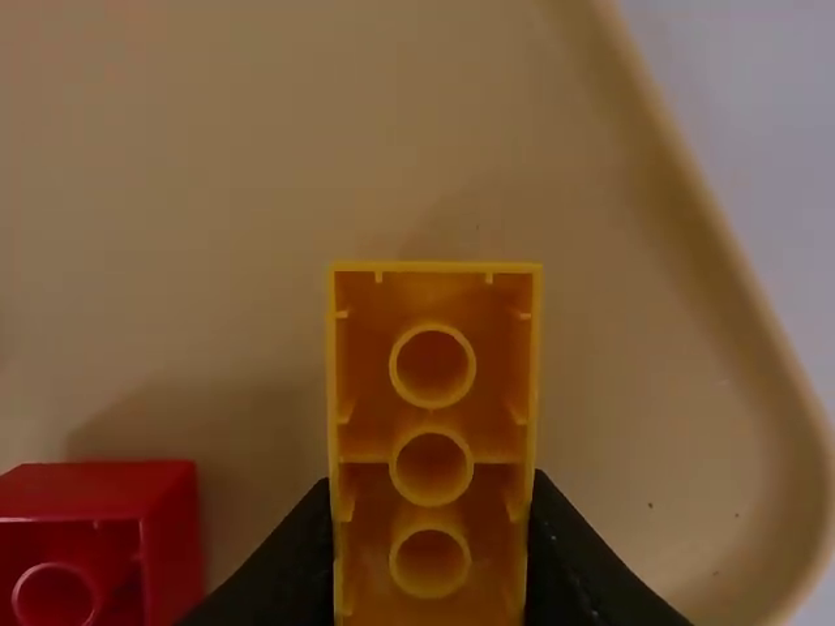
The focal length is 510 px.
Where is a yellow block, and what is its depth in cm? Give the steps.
Pixel: (363, 429)
Opposite edges: (329, 444), (534, 444)
Apparent span = 534 - 329 = 205 px
True span: about 3.2 cm
Depth = focal length * true span / apparent span = 510 * 3.2 / 205 = 8.0 cm
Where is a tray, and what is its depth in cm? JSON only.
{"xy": [262, 168], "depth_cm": 9.6}
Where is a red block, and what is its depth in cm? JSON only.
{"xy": [168, 528], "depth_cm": 8.8}
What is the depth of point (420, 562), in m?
0.086
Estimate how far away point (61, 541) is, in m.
0.081
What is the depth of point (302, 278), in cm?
9.9
